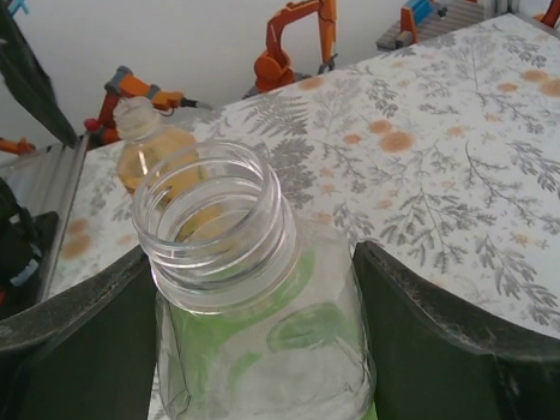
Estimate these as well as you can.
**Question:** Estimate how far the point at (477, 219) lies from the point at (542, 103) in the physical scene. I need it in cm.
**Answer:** 20.3 centimeters

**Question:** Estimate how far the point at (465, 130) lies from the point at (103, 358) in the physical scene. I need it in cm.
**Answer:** 53.1 centimeters

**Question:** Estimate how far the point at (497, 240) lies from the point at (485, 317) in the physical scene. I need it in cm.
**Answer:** 36.6 centimeters

